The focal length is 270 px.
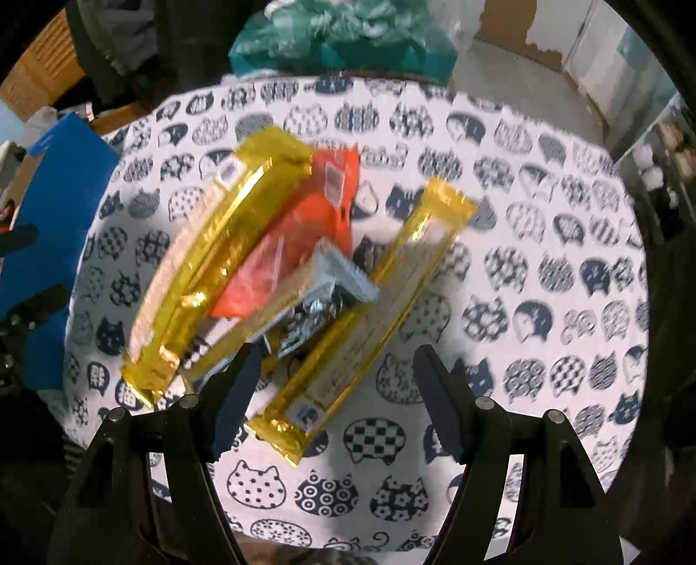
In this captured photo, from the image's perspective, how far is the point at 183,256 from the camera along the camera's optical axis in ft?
0.44

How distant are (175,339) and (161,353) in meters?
0.02

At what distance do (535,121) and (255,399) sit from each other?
0.37 metres

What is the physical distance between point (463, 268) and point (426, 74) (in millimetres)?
338

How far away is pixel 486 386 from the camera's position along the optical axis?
0.541 feet

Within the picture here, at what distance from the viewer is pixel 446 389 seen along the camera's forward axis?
8.0 cm

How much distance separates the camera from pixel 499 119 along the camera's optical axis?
0.645 feet

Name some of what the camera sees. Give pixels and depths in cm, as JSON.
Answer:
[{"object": "cat-print tablecloth", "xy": [543, 243], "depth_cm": 18.4}]

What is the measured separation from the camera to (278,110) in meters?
0.23

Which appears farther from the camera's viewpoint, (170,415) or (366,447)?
(366,447)

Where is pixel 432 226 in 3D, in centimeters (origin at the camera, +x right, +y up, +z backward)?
(6.2, 3.6, -16.6)

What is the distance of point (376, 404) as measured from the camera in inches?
6.62

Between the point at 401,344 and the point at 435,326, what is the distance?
2.8 cm

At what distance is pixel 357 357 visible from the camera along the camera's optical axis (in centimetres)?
14.7

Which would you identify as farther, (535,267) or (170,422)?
(535,267)

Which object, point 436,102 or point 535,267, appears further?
point 436,102

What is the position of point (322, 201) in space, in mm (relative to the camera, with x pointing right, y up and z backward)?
(-10, 56, -182)

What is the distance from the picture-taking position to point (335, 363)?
14.6 centimetres
